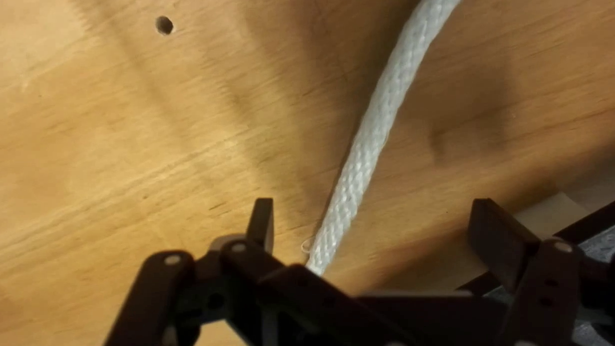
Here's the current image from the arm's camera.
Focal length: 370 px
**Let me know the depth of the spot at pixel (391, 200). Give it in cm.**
24 cm

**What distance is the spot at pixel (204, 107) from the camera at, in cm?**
22 cm

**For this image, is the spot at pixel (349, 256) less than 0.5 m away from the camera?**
Yes

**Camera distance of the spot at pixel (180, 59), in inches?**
8 in

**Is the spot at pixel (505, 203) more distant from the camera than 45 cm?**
No

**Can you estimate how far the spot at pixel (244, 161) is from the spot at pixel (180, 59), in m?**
0.07 m

